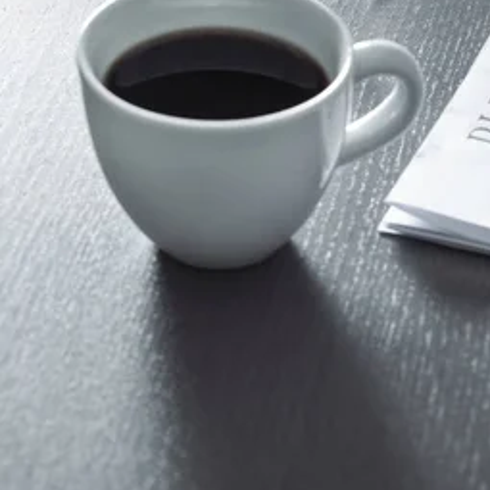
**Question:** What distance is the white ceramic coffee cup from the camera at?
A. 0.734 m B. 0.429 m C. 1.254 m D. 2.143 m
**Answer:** A

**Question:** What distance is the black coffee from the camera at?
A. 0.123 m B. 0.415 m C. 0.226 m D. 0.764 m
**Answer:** D

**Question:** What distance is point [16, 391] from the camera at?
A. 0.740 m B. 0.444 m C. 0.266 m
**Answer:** A

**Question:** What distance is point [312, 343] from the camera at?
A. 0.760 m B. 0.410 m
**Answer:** A

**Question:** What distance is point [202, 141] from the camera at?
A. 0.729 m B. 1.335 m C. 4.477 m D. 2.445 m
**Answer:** A

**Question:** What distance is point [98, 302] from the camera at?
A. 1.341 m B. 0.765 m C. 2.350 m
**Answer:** B

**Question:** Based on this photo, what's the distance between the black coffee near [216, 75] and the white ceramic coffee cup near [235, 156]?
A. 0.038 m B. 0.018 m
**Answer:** A

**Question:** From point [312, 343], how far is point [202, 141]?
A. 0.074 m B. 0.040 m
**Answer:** A

